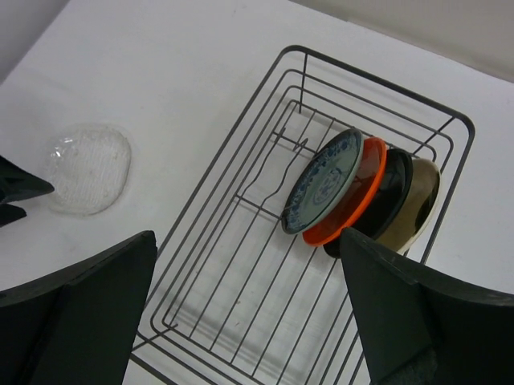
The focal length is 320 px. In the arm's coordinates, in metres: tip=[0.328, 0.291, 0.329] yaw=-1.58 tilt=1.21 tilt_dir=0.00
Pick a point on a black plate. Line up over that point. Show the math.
Black plate: at (399, 192)
Spot straight below the gripper: (264, 282)
Gap right in the picture ≈ 0.140 m
Gap up in the picture ≈ 0.075 m
Picture right, in the arm's axes = (cos(yaw), sin(yaw)) = (cos(-1.58), sin(-1.58)) = (-0.009, -1.000)
Picture up, in the arm's axes = (-sin(yaw), cos(yaw)) = (1.000, -0.009)
Move = gap right × picture right + gap up × picture up = 0.140 × (-0.009, -1.000) + 0.075 × (1.000, -0.009) = (0.074, -0.141) m
New position = tip + move = (0.328, 0.291) + (0.074, -0.141) = (0.402, 0.150) m
Length of the move = √(0.074² + (-0.141)²) = 0.159 m
Lined up to begin with (within 0.02 m)? 0.159 ≥ 0.02, so no
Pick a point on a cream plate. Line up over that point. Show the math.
Cream plate: at (426, 200)
Spot straight below the gripper: (264, 282)
Gap right in the picture ≈ 0.165 m
Gap up in the picture ≈ 0.067 m
Picture right, in the arm's axes = (cos(yaw), sin(yaw)) = (cos(-1.58), sin(-1.58)) = (-0.009, -1.000)
Picture up, in the arm's axes = (-sin(yaw), cos(yaw)) = (1.000, -0.009)
Move = gap right × picture right + gap up × picture up = 0.165 × (-0.009, -1.000) + 0.067 × (1.000, -0.009) = (0.066, -0.166) m
New position = tip + move = (0.328, 0.291) + (0.066, -0.166) = (0.394, 0.125) m
Length of the move = √(0.066² + (-0.166)²) = 0.179 m
Lined up to begin with (within 0.02 m)? 0.179 ≥ 0.02, so no
